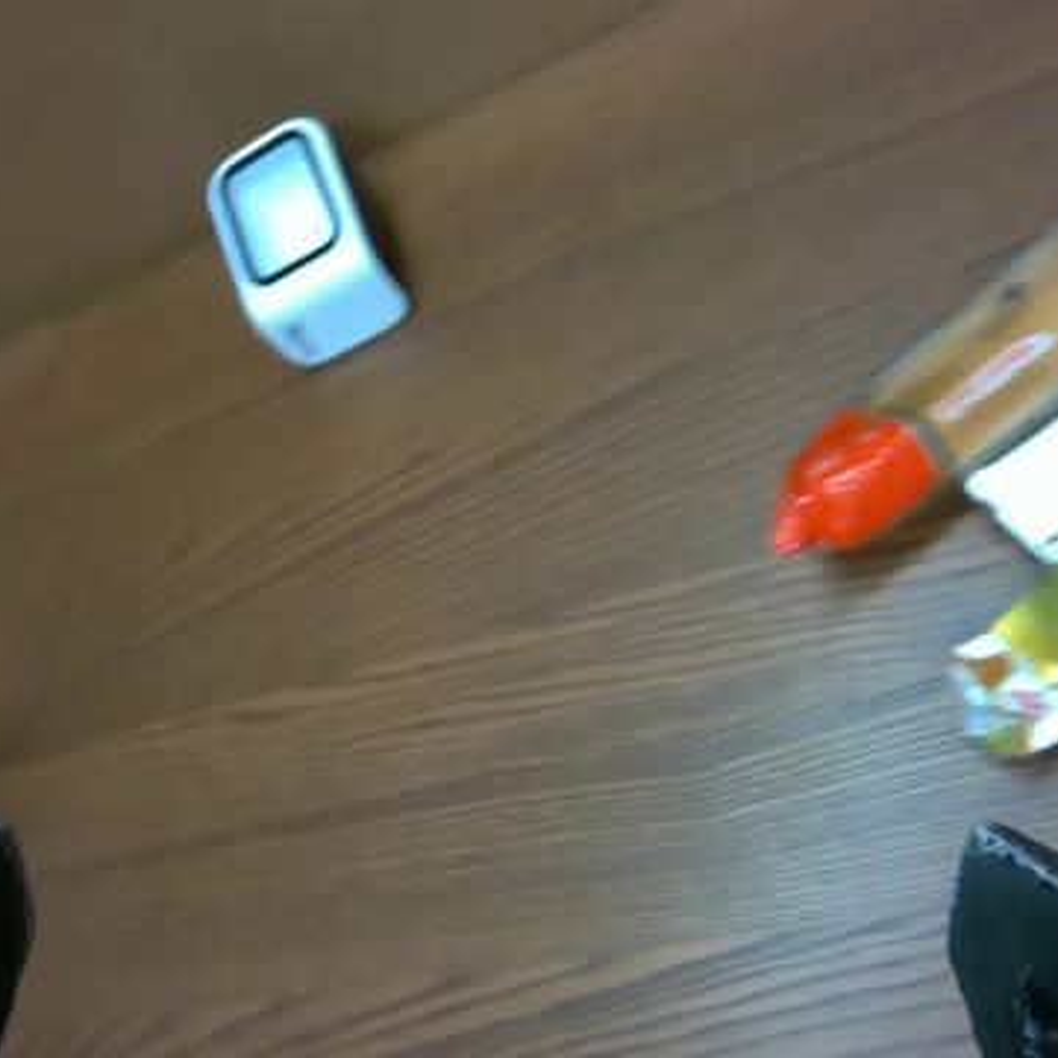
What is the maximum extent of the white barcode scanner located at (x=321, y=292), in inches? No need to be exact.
6 in
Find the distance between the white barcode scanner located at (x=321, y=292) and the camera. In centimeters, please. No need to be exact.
58 cm
